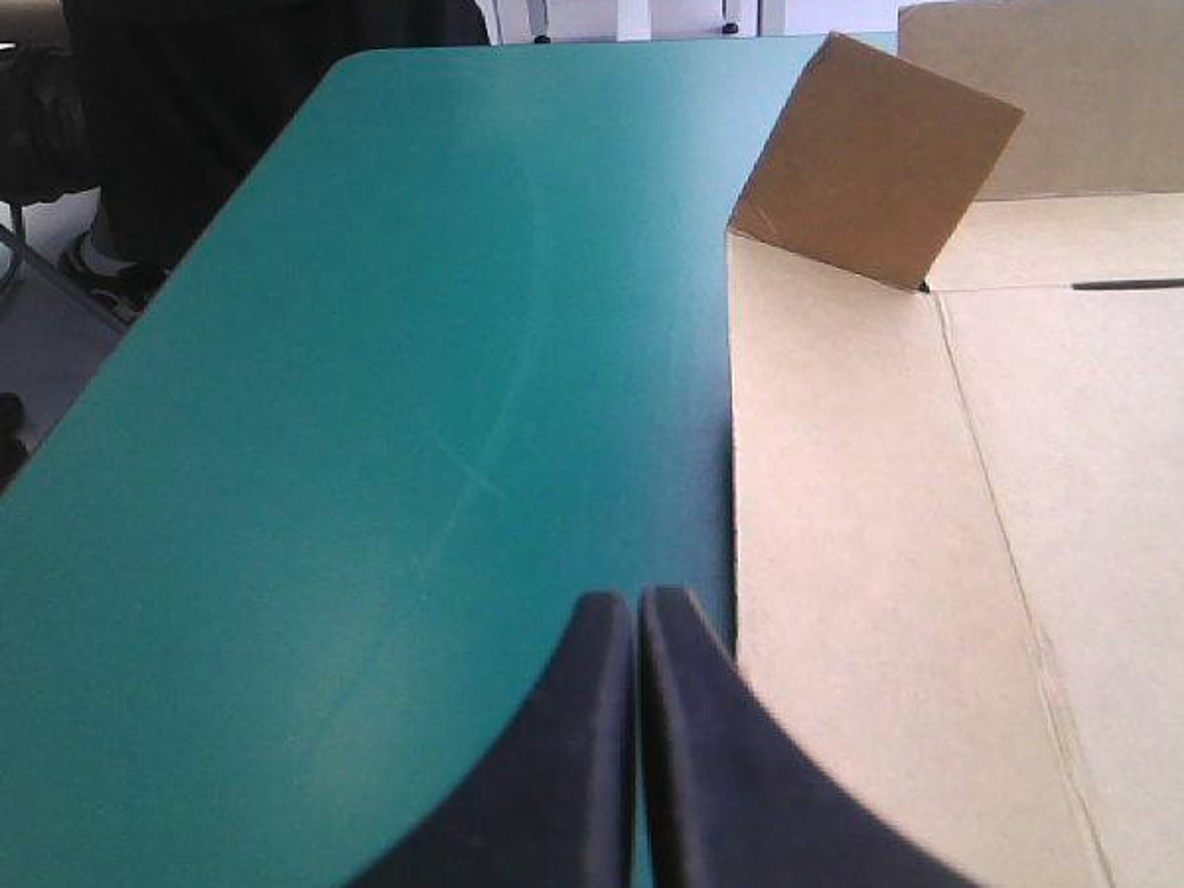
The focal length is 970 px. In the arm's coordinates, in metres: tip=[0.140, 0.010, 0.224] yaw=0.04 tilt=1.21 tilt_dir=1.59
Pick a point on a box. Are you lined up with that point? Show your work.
Box: pixel (997, 464)
Where the gripper would land, going straight down: below the image
Gap right in the image ≈ 0.125 m
Gap up in the image ≈ 0.151 m
Image right, in the arm's axes = (cos(yaw), sin(yaw)) = (cos(0.04), sin(0.04)) = (0.999, 0.040)
Image up, in the arm's axes = (-sin(yaw), cos(yaw)) = (-0.040, 0.999)
Move = gap right × image right + gap up × image up = 0.125 × (0.999, 0.040) + 0.151 × (-0.040, 0.999) = (0.119, 0.156) m
New position = tip + move = (0.140, 0.010) + (0.119, 0.156) = (0.259, 0.166) m
Distance to move = √(0.119² + 0.156²) = 0.196 m
Lined up (within 0.02 m)? 0.196 ≥ 0.02, so no
